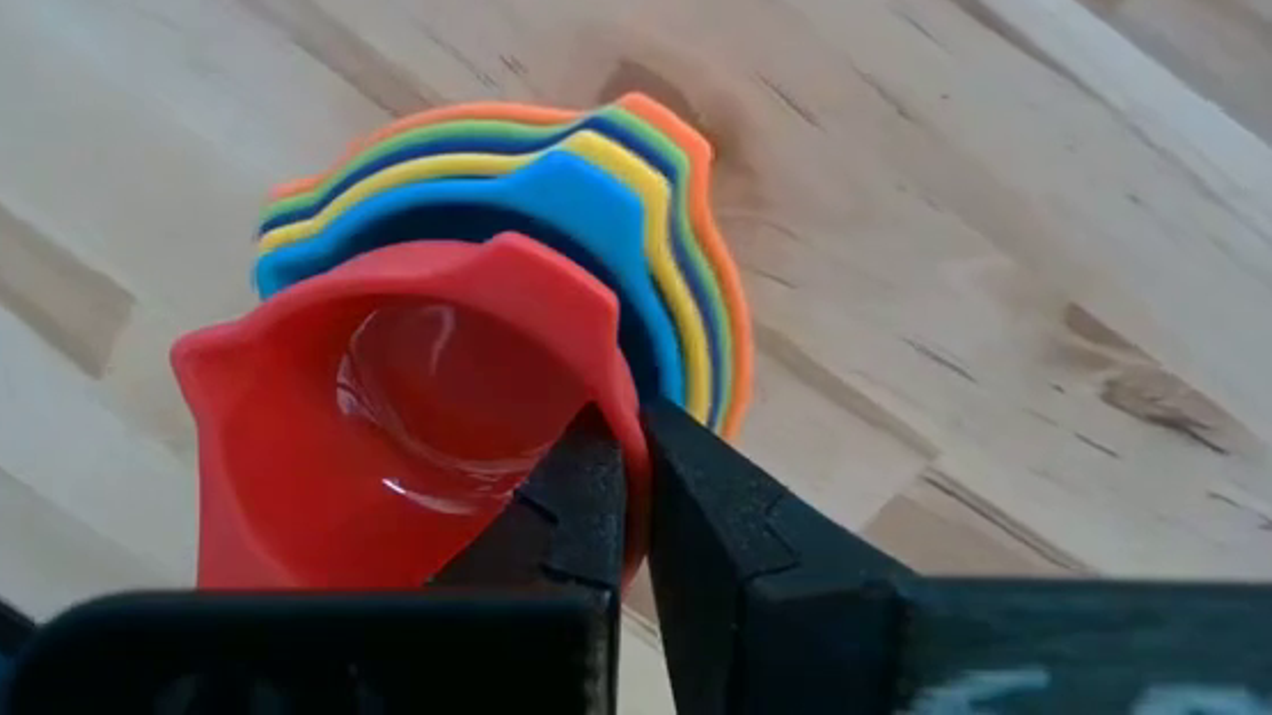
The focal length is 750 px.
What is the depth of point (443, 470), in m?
0.126
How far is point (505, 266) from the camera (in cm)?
9.2
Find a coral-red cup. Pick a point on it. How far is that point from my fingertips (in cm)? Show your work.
Where the fingertips would meet: at (633, 431), depth ~ 10.9 cm
Coral-red cup: at (388, 395), depth ~ 12.4 cm
Forward = object depth - fingertip depth = 12.4 - 10.9 = 1.5 cm
Right of the fingertips ~ -3.9 cm
Down from the fingertips ~ -0.3 cm
Straight-line distance = sqrt(forward**2 + right**2 + down**2) = sqrt(1.5**2 + (-3.9)**2 + (-0.3)**2) = 4.2 cm
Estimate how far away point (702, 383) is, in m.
0.116
